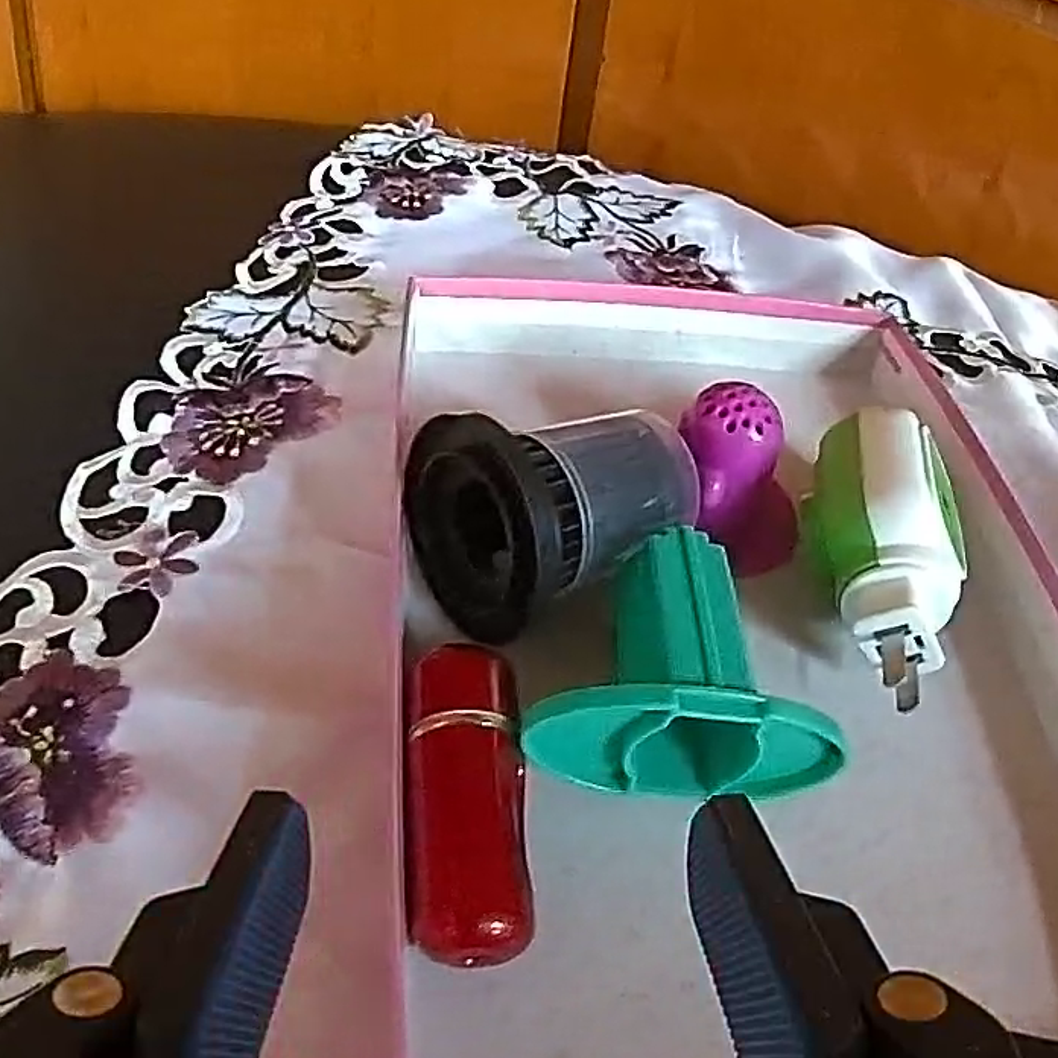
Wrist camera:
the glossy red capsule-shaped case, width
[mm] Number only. 26
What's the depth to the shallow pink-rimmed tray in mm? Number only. 219
